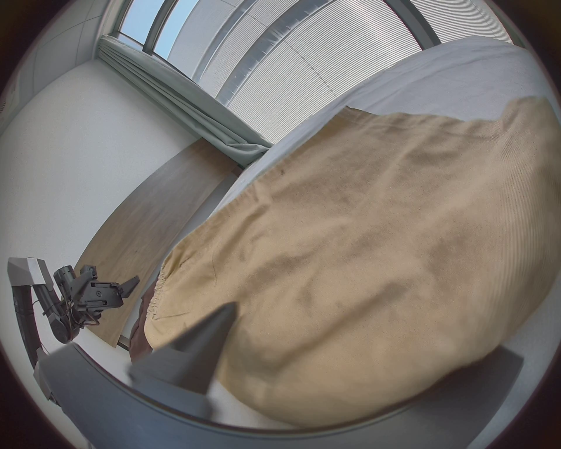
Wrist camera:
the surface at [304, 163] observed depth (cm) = 19
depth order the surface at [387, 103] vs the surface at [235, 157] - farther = surface at [235, 157]
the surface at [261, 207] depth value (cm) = 20
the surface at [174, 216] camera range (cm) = 80
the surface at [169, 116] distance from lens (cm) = 92
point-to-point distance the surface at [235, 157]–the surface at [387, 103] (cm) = 111
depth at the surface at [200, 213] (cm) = 91
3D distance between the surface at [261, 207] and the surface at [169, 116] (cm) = 146
